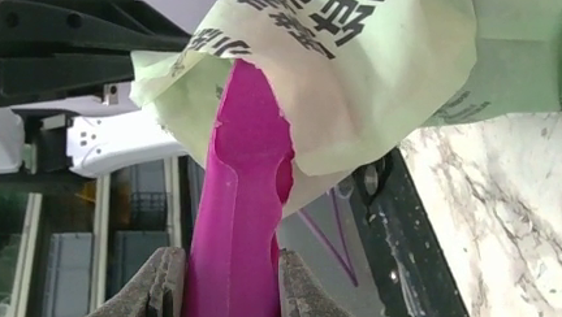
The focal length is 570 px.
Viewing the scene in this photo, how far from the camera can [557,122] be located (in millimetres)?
333

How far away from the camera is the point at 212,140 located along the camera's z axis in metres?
0.160

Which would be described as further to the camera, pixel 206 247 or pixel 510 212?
pixel 510 212

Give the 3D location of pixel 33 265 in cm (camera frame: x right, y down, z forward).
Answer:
(-104.4, 45.1, 230.3)

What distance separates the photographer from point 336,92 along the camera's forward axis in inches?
7.34

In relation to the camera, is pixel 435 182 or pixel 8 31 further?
pixel 435 182

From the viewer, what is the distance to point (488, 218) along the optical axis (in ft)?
1.302

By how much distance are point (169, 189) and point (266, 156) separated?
261.1 cm

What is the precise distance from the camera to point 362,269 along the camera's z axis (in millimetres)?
618

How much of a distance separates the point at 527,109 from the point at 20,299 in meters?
2.291

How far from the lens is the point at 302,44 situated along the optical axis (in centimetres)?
18.9

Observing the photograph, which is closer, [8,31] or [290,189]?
[290,189]

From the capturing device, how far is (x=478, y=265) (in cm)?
41.0

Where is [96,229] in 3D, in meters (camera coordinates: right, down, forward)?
(-0.836, 0.322, 2.509)

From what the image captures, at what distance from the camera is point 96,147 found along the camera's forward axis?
24.22 inches

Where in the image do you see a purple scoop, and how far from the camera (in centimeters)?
(246, 170), 14.9 centimeters

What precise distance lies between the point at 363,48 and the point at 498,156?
0.225m

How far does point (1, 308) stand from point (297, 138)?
2367 mm
